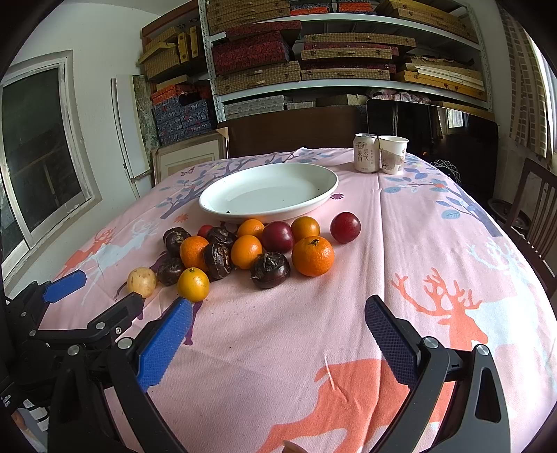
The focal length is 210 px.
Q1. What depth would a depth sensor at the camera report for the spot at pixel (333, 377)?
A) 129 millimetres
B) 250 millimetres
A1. A

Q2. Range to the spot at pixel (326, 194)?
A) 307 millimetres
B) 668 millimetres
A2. A

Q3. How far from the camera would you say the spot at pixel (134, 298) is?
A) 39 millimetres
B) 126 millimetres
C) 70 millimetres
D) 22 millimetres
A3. B

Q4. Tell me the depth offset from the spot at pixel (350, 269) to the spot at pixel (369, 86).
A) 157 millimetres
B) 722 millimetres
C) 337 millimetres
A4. B

